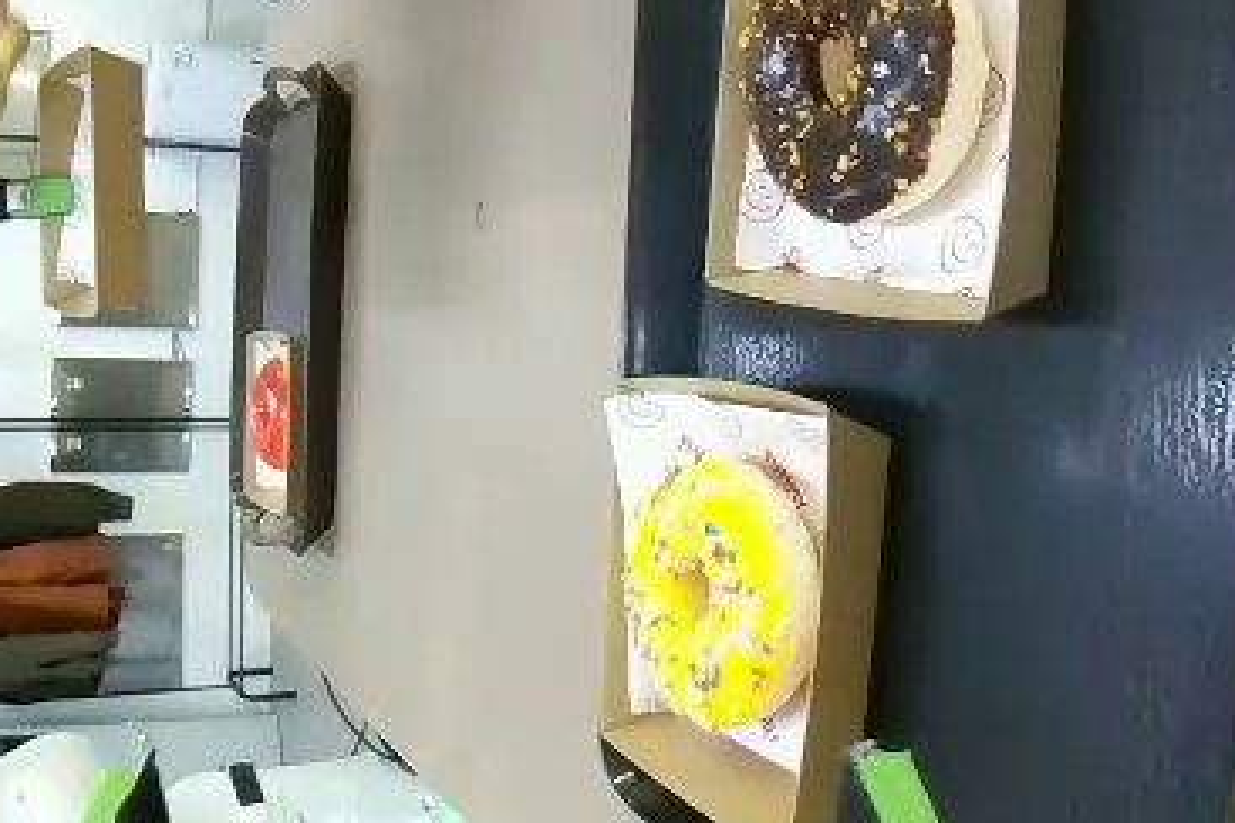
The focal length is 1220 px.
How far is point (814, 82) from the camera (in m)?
0.35
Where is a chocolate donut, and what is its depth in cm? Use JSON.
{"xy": [865, 139], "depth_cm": 33.5}
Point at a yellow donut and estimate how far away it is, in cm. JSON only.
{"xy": [723, 551], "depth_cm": 39.9}
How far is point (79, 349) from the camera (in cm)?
430.9
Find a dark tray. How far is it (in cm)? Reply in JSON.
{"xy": [1091, 443], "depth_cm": 29.7}
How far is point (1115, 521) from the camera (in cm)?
29.0
